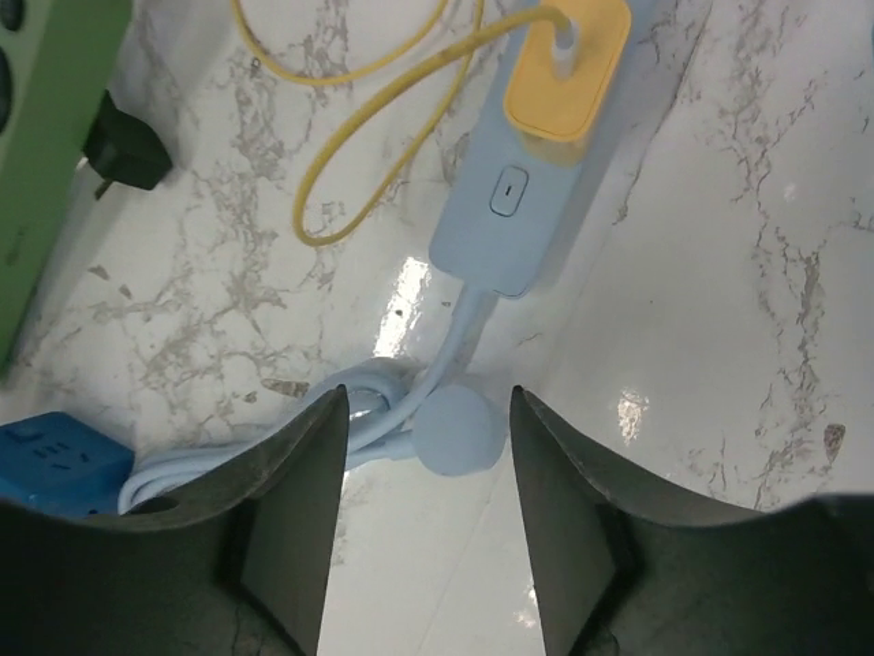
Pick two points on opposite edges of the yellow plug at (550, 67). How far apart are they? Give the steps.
Physical size ~ 2.8 cm
Edge pixels: (518, 56), (608, 89)
Size in pixels = sqrt((608 - 518)**2 + (89 - 56)**2) = 96 px
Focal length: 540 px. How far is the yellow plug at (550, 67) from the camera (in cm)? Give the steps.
Distance from the camera = focal length * physical size / size in pixels = 540 * 2.8 / 96 = 15.8 cm
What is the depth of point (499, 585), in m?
0.250
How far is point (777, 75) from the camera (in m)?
0.201
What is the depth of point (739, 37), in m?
0.202
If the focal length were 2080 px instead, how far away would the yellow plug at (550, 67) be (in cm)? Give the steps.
Distance from the camera = focal length * physical size / size in pixels = 2080 * 2.8 / 96 = 60.7 cm
